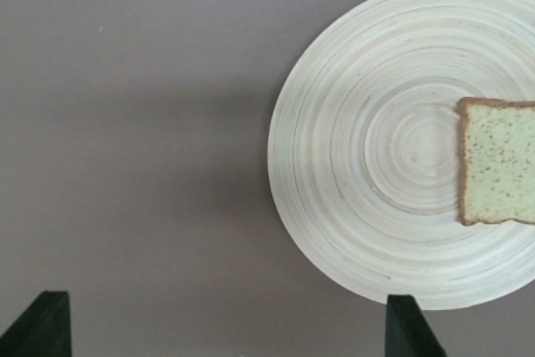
As seen in the picture, which way should the gripper move horizontally to make room between itself and the plate at (365, 119)? -> Left
Down or up — which way should the gripper shift in the frame to approach the plate at (365, 119)? -> Up
